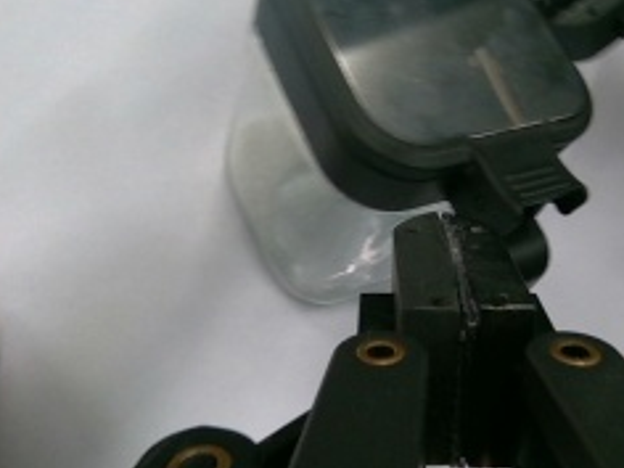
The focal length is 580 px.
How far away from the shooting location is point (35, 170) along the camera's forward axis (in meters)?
0.194

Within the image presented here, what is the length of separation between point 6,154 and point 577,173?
226 millimetres

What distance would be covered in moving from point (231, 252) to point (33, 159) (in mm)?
69

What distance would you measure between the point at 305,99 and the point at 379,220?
0.288 ft

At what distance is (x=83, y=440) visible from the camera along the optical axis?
16.0 centimetres

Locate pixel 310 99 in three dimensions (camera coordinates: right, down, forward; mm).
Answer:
(0, -31, 133)

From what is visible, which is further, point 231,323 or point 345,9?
point 231,323

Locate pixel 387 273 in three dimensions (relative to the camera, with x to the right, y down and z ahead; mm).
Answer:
(28, 14, 206)

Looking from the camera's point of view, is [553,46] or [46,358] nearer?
[553,46]

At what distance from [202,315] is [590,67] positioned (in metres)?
0.240

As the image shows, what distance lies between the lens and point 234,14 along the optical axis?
247 mm

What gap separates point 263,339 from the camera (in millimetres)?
185

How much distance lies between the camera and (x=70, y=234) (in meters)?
0.187

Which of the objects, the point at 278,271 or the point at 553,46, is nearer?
the point at 553,46

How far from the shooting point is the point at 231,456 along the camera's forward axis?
62 millimetres

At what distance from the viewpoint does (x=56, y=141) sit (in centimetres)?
20.1

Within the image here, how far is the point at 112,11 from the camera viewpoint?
0.232 meters

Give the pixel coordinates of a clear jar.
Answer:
(345, 220)
